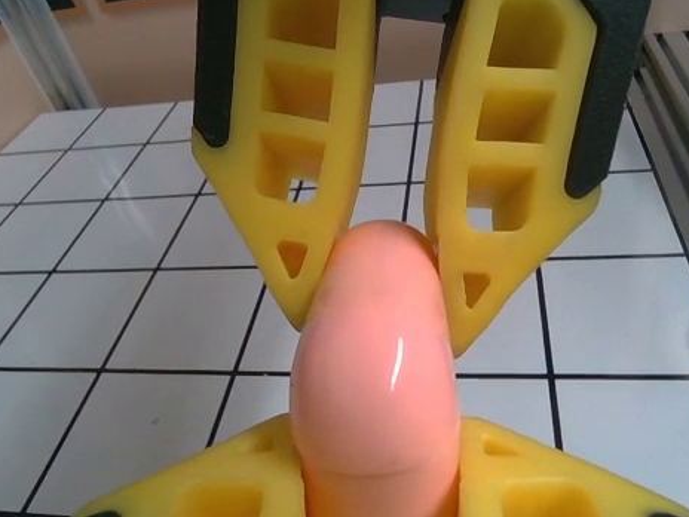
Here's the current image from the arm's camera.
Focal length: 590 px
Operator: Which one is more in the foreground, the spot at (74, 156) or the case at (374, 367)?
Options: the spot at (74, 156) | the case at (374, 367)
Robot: the case at (374, 367)
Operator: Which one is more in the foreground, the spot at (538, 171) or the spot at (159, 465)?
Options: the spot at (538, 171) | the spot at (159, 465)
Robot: the spot at (538, 171)
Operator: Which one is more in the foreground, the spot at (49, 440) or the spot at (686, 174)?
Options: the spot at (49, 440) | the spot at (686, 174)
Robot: the spot at (49, 440)
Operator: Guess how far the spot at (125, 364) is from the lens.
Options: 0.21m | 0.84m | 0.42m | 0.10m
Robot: 0.42m
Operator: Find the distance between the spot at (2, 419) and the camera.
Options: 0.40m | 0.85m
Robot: 0.40m
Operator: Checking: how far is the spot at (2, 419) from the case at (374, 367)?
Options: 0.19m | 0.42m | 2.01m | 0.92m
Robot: 0.42m
